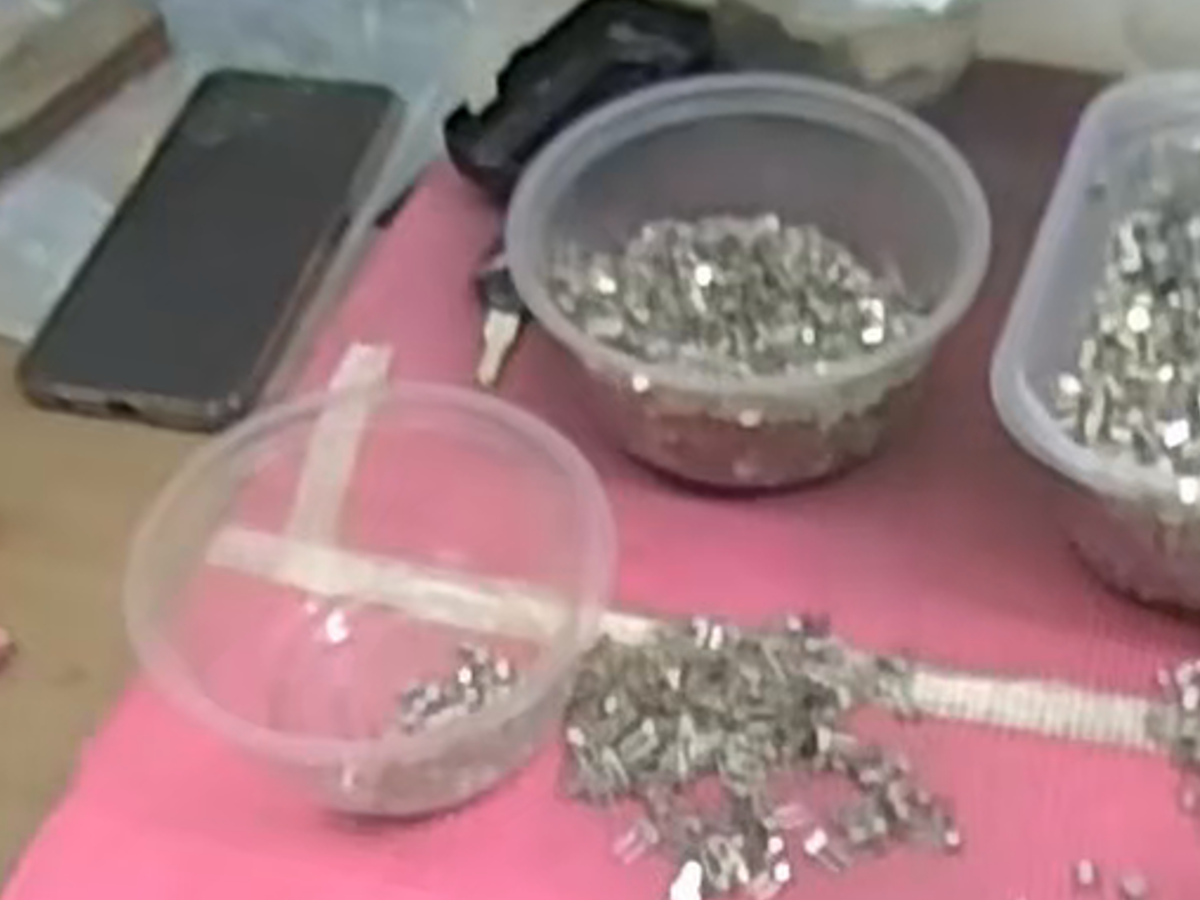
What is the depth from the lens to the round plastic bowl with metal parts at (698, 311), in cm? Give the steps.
Edge pixels: (504, 263), (991, 263)
True size parallel to the image plane ~ 14.6 cm
Apparent size = 991 - 504 = 487 px
Focal length ~ 1850 px
Distance from the camera = focal length * true size / apparent size = 1850 * 14.6 / 487 = 55.5 cm
